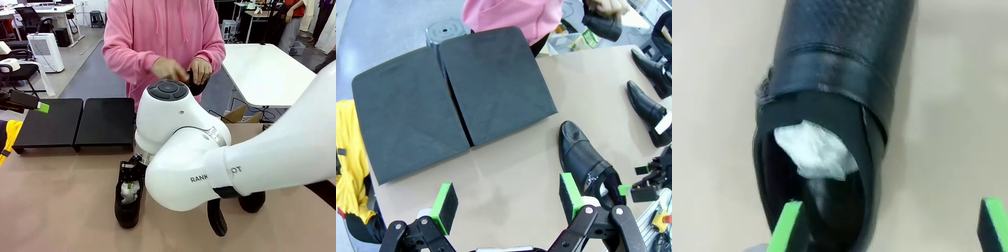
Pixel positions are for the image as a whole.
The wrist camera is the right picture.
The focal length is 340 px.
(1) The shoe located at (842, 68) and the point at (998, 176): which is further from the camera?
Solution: The point at (998, 176)
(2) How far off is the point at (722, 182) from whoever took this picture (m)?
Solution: Approximately 0.307 meters
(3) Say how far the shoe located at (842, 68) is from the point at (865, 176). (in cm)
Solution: Approximately 5.5 centimeters
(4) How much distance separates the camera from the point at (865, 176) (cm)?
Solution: Approximately 16.6 centimeters
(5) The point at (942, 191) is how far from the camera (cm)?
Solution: Approximately 24.7 centimeters
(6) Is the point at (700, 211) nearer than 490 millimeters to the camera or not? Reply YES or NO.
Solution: YES
